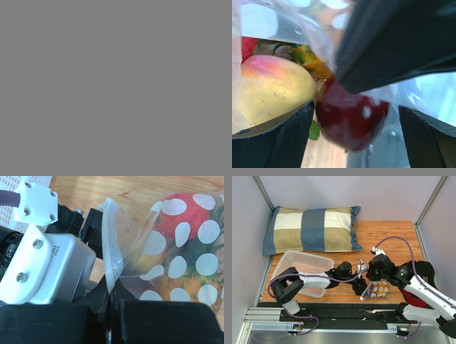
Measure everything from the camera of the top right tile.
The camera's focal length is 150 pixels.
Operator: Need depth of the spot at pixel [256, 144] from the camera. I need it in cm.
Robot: The spot at pixel [256, 144] sits 6.7 cm from the camera.
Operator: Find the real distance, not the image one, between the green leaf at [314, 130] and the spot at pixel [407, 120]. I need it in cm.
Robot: The distance from the green leaf at [314, 130] to the spot at pixel [407, 120] is 9.4 cm.
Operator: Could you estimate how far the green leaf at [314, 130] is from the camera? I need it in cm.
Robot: In camera coordinates, the green leaf at [314, 130] has a depth of 16.1 cm.
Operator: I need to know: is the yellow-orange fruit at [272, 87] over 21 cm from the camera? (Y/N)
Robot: N
